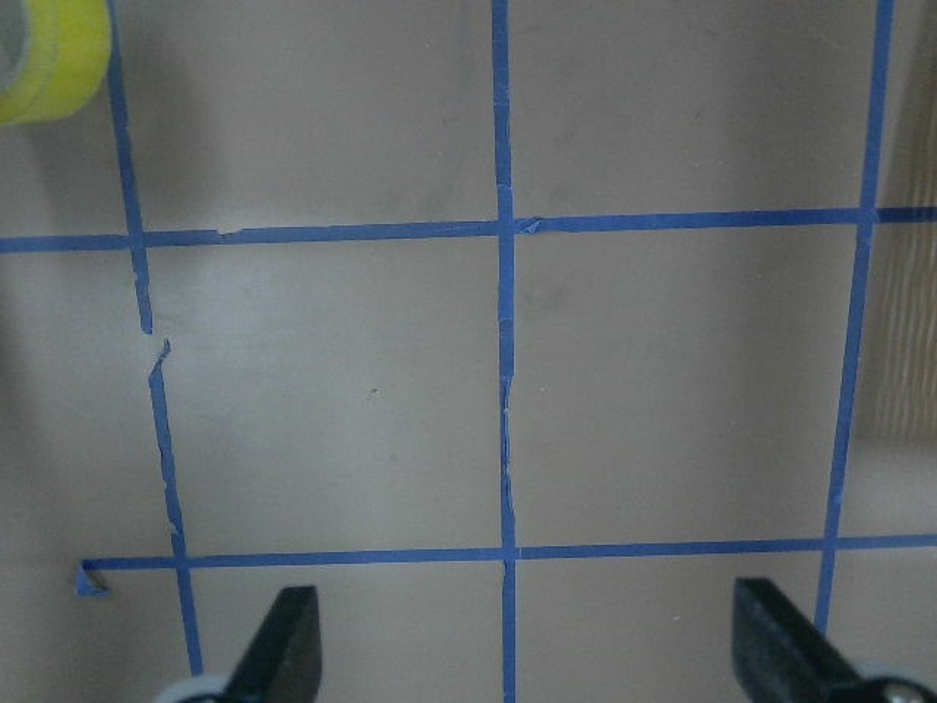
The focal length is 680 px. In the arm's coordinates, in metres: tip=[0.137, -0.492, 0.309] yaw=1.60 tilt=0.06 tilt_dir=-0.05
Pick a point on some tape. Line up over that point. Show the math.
Tape: pixel (60, 66)
Where the gripper would land: (492, 355)
Error right in the picture: about -0.234 m
Error up in the picture: about 0.180 m
Picture right, in the arm's axes = (cos(yaw), sin(yaw)) = (cos(1.60), sin(1.60)) = (-0.029, 1.000)
Picture up, in the arm's axes = (-sin(yaw), cos(yaw)) = (-1.000, -0.029)
Move = error right * picture right + error up * picture up = -0.234 * (-0.029, 1.000) + 0.180 * (-1.000, -0.029) = (-0.173, -0.239) m
Target = tip + move = (0.137, -0.492) + (-0.173, -0.239) = (-0.036, -0.731) m
Distance to move = sqrt((-0.173)^2 + (-0.239)^2) = 0.295 m
Lined up to begin with (within 0.02 m)? 0.295 >= 0.02, so no
